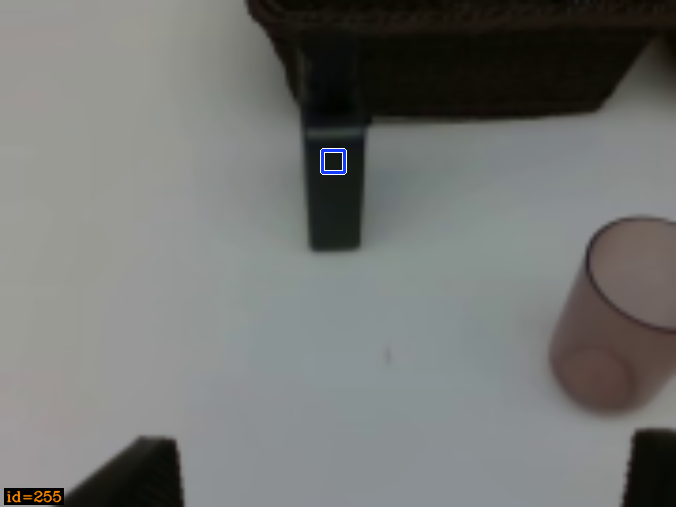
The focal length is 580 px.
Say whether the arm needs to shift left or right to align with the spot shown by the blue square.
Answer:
left
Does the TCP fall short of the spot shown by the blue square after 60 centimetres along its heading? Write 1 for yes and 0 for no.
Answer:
0
